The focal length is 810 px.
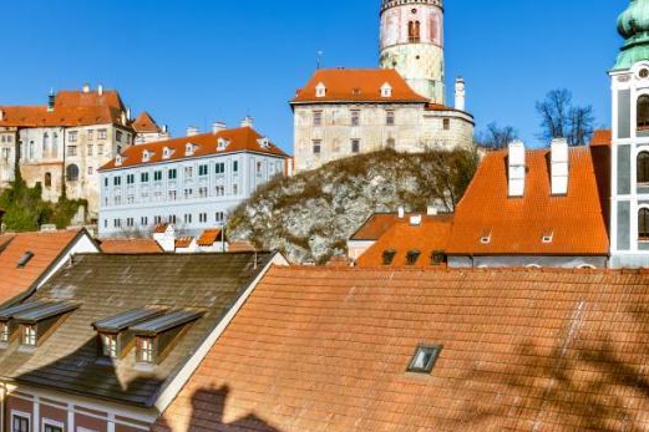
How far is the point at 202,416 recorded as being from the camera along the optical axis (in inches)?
558

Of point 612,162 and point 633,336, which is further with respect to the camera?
point 612,162

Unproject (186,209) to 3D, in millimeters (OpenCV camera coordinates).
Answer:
(-13103, -539, 76046)

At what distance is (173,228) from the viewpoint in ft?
245

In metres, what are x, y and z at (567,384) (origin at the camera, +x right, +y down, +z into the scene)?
(3.40, 2.38, 11.64)

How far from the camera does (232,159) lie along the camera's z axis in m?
74.0

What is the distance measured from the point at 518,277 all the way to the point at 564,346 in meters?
1.87

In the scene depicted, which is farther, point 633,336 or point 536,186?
point 536,186

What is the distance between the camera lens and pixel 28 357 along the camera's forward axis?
18.2 m

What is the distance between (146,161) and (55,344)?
62.4 metres

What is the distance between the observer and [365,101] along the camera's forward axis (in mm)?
75440

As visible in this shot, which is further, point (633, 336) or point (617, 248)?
point (617, 248)

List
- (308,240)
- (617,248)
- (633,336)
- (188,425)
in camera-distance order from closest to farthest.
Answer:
(633,336) < (188,425) < (617,248) < (308,240)

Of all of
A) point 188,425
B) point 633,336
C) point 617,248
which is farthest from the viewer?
point 617,248

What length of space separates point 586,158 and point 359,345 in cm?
3328

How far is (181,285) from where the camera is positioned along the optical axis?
59.8 ft

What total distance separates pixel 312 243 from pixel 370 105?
17.5 metres

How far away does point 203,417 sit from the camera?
46.4ft

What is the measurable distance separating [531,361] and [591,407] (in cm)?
128

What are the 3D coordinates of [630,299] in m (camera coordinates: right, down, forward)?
(4.56, 1.26, 12.47)

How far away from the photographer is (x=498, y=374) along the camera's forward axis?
40.5 feet

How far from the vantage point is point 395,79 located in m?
78.0

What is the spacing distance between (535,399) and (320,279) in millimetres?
5668
